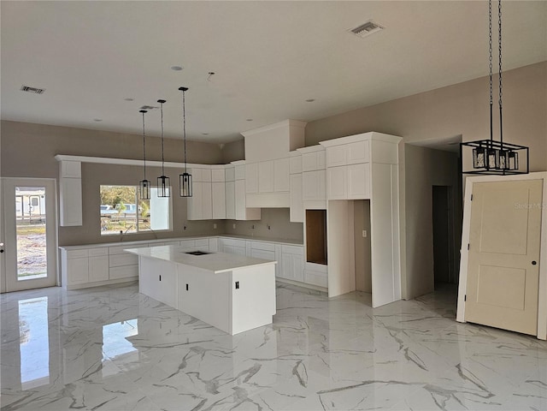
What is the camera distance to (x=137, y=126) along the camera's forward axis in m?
7.55

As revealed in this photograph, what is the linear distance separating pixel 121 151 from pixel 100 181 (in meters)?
0.84

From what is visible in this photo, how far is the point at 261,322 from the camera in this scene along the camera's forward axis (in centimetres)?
484

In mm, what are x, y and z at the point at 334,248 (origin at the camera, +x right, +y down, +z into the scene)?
(1034, 730, 6250)

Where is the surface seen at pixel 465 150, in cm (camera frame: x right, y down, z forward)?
(267, -77, 514)

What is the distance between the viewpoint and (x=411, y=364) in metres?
3.62

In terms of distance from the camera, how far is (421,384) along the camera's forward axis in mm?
3229

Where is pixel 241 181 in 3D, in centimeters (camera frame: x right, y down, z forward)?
(-73, -54, 847)

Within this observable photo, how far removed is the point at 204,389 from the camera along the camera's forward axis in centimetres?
320

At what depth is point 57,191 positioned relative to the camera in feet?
24.2

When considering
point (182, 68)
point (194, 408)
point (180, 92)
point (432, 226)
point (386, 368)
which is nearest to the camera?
point (194, 408)

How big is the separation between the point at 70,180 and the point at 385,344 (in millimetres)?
6421

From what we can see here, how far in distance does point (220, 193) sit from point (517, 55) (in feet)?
21.7

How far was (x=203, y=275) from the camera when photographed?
16.5 ft

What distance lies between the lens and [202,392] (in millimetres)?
3137

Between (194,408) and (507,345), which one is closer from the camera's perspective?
(194,408)

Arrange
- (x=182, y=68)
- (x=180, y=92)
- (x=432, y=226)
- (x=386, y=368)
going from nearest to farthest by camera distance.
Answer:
(x=386, y=368) < (x=182, y=68) < (x=180, y=92) < (x=432, y=226)

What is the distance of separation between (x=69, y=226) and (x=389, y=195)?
6147 mm

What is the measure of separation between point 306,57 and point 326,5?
110 centimetres

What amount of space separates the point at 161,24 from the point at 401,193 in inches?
167

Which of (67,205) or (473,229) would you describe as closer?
(473,229)

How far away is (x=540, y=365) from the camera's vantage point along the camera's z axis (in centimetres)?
356
